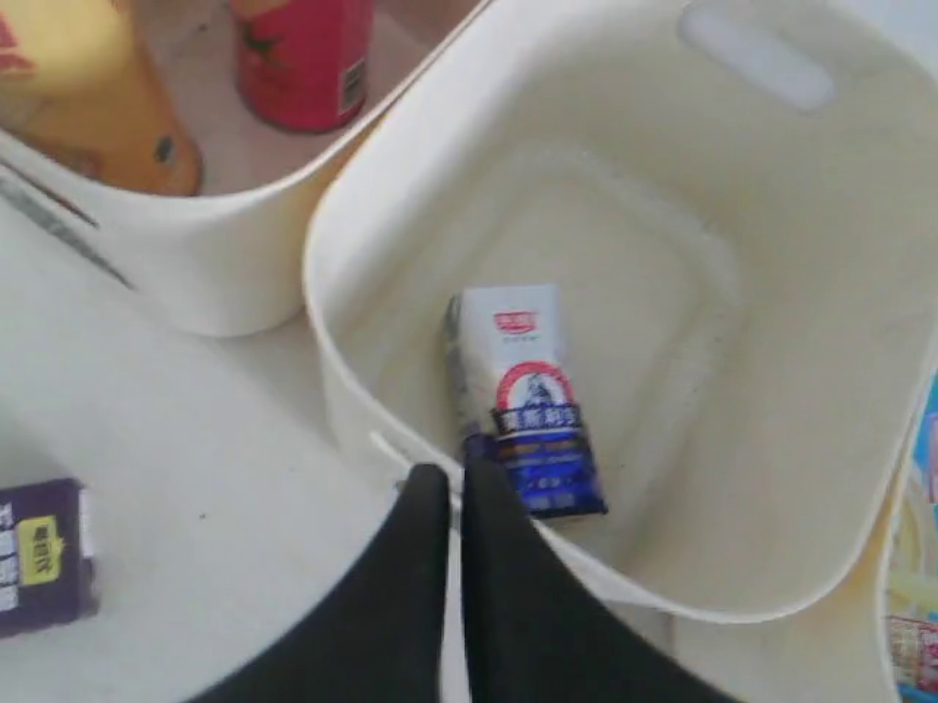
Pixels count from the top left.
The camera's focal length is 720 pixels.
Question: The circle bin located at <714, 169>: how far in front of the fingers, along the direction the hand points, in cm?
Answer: 27.1 cm.

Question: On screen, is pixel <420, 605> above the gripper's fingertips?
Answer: No.

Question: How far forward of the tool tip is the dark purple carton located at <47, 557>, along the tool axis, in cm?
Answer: 11.5 cm.

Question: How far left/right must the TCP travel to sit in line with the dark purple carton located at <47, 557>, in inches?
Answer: 5.8 in left.

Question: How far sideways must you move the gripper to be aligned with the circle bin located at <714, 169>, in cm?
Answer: 13.0 cm right.

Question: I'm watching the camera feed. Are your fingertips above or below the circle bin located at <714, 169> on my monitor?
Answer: Below.

